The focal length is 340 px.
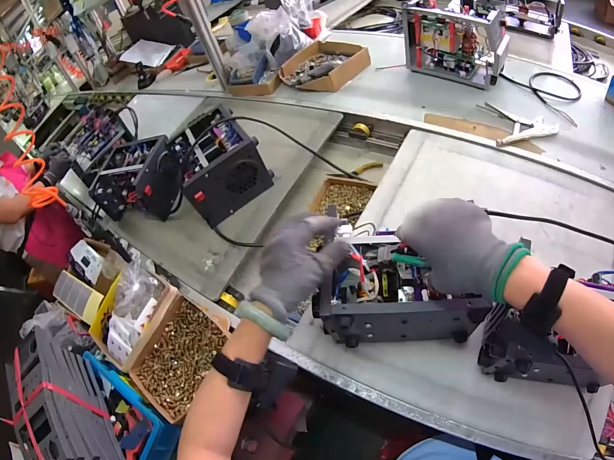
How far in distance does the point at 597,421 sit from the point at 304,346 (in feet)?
1.820

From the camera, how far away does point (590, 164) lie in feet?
1.933

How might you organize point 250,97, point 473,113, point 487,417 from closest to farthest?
point 487,417, point 473,113, point 250,97

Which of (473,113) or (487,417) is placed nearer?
(487,417)

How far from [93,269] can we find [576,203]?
123.1cm

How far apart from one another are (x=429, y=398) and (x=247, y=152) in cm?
60.3

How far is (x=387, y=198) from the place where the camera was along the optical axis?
2.307ft

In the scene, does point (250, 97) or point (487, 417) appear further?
point (250, 97)

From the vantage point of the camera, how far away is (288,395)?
0.879 m

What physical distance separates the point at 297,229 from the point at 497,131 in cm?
61.9

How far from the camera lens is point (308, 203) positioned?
0.819 metres

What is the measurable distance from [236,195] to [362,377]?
0.490m

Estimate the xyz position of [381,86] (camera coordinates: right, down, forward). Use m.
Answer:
(0.216, -0.444, 0.947)

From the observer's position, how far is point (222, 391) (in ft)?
1.123

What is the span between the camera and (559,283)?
249mm

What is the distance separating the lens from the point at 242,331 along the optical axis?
1.228ft

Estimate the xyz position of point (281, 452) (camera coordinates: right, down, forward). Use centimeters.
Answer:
(-9.8, 62.6, 80.4)

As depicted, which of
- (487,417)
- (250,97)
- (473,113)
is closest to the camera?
(487,417)

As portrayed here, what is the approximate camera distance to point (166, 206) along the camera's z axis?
0.882 meters

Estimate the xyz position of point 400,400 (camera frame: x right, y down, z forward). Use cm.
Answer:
(14.3, 27.6, 47.6)

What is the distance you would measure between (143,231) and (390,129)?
0.735 meters

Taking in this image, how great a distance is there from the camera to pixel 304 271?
39.2cm
